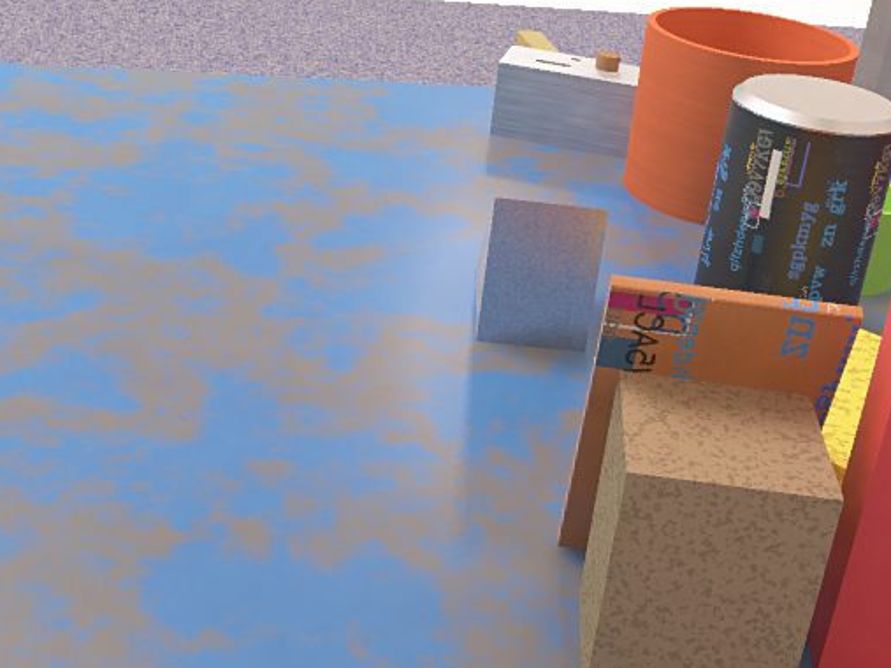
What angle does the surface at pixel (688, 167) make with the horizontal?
about 89 degrees
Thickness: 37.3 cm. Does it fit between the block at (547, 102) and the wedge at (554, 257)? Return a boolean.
false
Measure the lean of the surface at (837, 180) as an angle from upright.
about 0 degrees
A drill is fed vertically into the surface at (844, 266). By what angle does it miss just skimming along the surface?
about 0 degrees
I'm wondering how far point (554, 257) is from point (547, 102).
about 28.0 cm
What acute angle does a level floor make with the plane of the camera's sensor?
about 64 degrees
